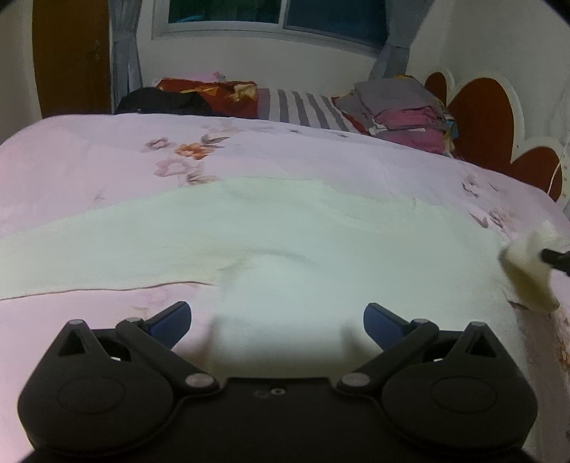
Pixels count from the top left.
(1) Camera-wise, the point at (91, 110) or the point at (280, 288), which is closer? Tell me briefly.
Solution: Closer: the point at (280, 288)
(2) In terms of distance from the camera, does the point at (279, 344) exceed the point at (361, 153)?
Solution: No.
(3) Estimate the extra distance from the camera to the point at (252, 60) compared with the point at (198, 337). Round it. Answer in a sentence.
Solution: The point at (252, 60) is farther by 130 cm.
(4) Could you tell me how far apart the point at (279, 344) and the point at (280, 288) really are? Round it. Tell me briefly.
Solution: Looks like 5 cm.
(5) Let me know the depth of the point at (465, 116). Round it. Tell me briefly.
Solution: 116 cm or so.
